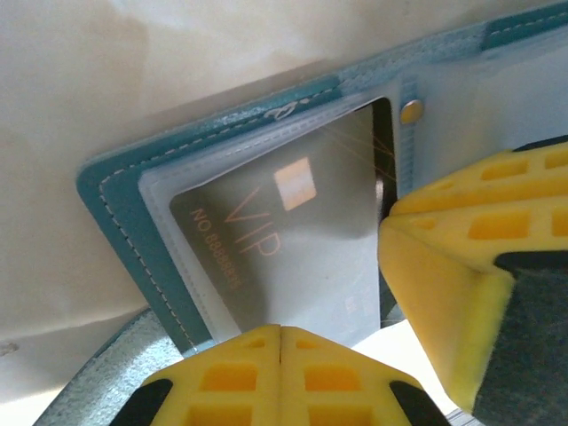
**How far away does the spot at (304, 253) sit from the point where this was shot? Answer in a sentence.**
The spot at (304, 253) has a depth from the camera of 0.091 metres.

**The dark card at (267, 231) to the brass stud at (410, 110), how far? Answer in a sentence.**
The actual distance between the dark card at (267, 231) and the brass stud at (410, 110) is close to 0.047 metres.

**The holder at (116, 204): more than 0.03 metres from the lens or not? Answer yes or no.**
Yes

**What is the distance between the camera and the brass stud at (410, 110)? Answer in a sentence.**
The brass stud at (410, 110) lies at roughly 0.087 metres from the camera.

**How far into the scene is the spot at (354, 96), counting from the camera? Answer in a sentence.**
Measured from the camera, the spot at (354, 96) is 0.080 metres away.

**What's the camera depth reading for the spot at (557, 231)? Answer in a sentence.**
Seen from the camera, the spot at (557, 231) lies at a depth of 0.062 metres.

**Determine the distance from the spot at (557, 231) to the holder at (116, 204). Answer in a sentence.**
The Euclidean distance from the spot at (557, 231) to the holder at (116, 204) measures 0.083 metres.

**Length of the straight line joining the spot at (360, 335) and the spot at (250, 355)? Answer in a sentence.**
Measured in 3D, the distance from the spot at (360, 335) to the spot at (250, 355) is 0.058 metres.

